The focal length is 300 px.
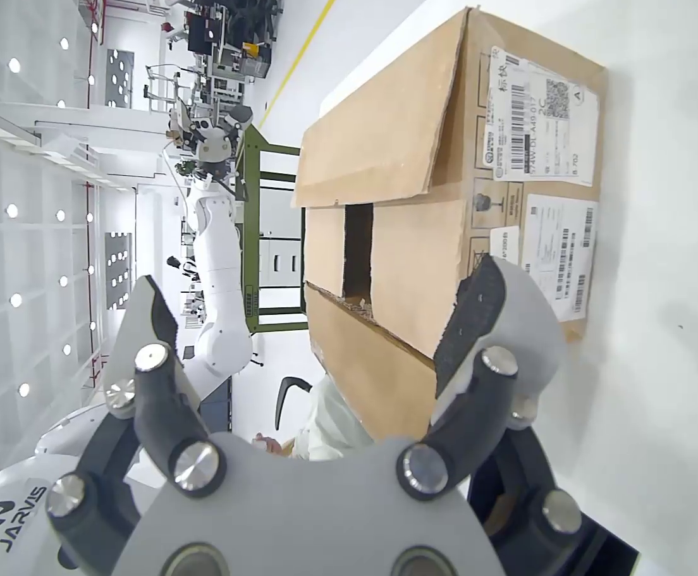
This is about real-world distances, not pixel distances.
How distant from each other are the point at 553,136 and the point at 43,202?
24.607 feet

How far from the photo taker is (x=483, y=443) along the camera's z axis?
0.218 ft

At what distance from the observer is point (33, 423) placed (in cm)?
475.2

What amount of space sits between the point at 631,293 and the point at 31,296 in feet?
23.897

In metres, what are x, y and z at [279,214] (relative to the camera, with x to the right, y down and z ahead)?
(-0.484, -0.496, 1.994)

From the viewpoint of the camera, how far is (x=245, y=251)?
0.962 m

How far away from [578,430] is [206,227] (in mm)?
633

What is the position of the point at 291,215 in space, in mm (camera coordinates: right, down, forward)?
(-405, -490, 2013)

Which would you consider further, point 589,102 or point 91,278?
point 91,278

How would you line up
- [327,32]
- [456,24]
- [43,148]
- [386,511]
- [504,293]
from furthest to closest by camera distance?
[43,148], [327,32], [456,24], [504,293], [386,511]

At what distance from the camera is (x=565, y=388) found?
0.299 metres

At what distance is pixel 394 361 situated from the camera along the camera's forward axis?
0.874 ft

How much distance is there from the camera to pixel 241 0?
295.0cm

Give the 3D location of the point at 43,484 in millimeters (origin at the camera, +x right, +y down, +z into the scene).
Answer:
(-311, 205, 274)

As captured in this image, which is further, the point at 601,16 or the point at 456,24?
the point at 601,16

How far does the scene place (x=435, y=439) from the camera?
0.220ft

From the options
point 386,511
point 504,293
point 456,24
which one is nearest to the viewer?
point 386,511

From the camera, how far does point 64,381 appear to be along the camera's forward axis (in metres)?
5.584

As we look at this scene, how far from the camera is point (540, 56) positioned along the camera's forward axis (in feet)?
0.638

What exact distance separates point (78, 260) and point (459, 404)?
27.084ft

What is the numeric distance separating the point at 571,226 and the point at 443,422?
0.804ft

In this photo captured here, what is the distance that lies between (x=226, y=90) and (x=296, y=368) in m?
4.250

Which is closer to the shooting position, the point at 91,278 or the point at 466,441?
the point at 466,441
